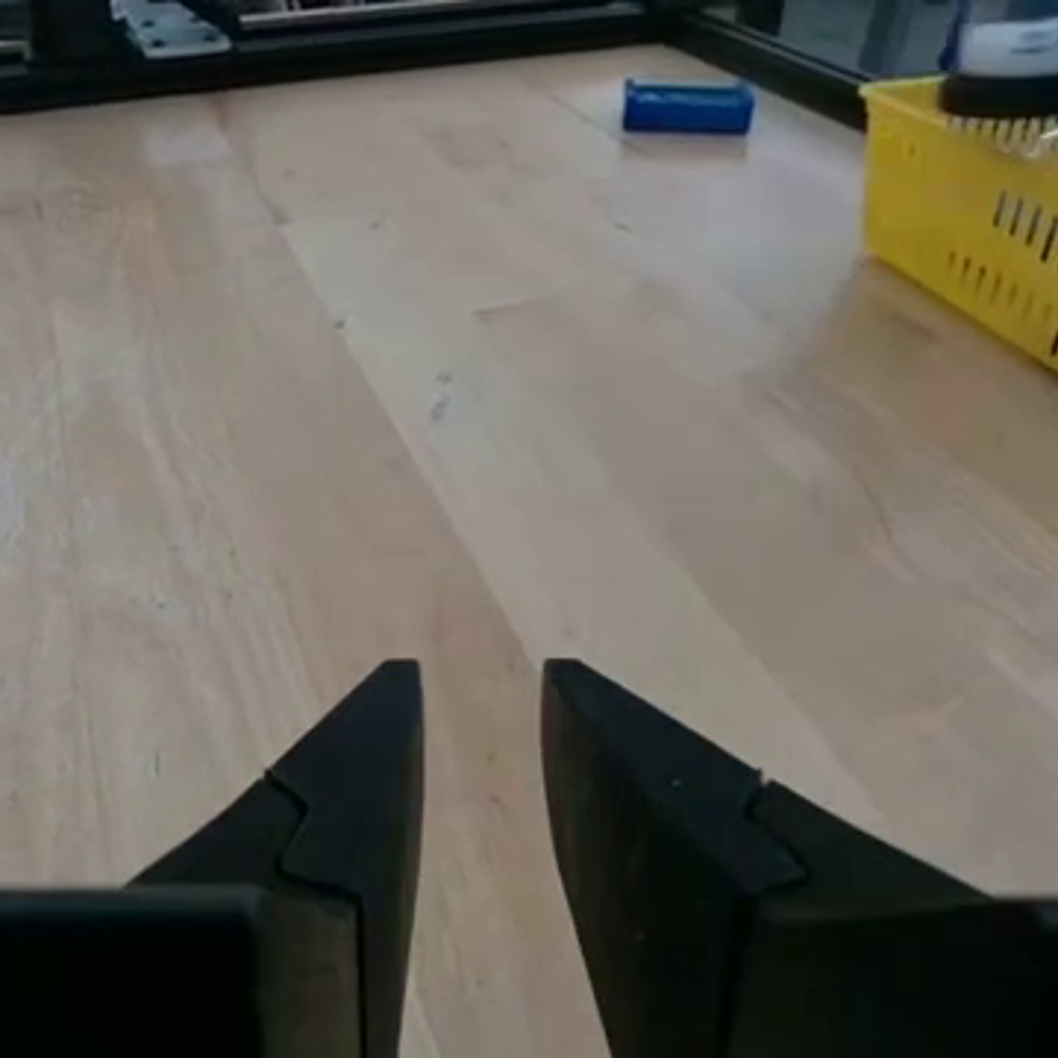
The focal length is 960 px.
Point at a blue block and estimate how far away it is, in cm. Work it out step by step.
Position in the image: (692, 107)
Opposite edges: (624, 108), (753, 108)
Size in the image = 753 - 624 = 129 px
True size ≈ 6.2 cm
Distance = focal length · true size / size in the image = 960 · 6.2 / 129 = 46.1 cm
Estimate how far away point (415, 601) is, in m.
0.226
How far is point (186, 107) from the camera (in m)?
0.529
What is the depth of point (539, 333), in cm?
32.3
